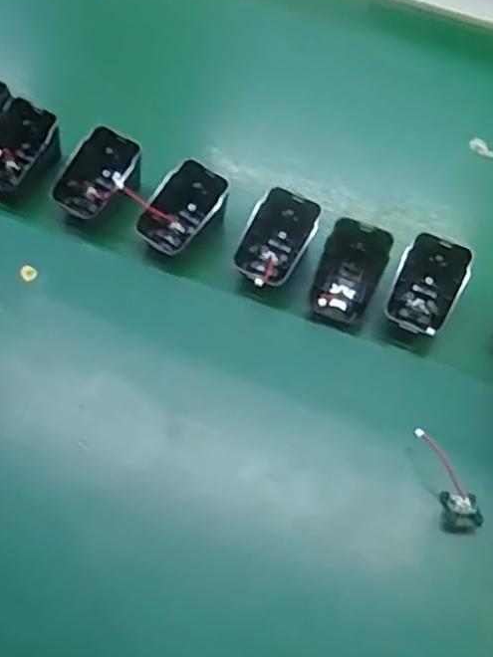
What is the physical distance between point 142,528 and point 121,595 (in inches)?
1.60

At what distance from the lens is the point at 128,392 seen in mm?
442

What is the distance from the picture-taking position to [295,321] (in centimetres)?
48.3

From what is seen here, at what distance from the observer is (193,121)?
42.88 inches

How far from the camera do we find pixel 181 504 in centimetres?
40.2

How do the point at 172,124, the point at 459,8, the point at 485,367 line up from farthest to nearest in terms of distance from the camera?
1. the point at 172,124
2. the point at 459,8
3. the point at 485,367

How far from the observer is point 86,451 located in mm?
428

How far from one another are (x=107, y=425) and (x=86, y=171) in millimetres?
200

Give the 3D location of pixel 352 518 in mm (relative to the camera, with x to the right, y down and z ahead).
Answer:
(63, 115, 392)

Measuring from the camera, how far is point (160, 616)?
1.229 ft

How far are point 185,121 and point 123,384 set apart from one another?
0.736m

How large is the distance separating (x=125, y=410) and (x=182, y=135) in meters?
0.776

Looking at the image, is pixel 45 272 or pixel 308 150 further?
pixel 308 150

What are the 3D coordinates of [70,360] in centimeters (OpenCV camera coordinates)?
(-11.8, 2.3, 45.3)

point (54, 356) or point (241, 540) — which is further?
point (54, 356)

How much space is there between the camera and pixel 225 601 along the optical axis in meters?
0.374

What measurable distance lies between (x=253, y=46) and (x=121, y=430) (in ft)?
2.322

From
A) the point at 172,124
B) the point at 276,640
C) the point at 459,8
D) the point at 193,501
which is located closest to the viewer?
the point at 276,640

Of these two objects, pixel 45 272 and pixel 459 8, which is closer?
pixel 45 272

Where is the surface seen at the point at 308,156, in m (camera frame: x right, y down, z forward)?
(0.099, -0.270, 1.095)

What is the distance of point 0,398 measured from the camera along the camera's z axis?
44.7 centimetres

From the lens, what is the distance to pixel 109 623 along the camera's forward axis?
0.376m

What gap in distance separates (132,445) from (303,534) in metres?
0.122
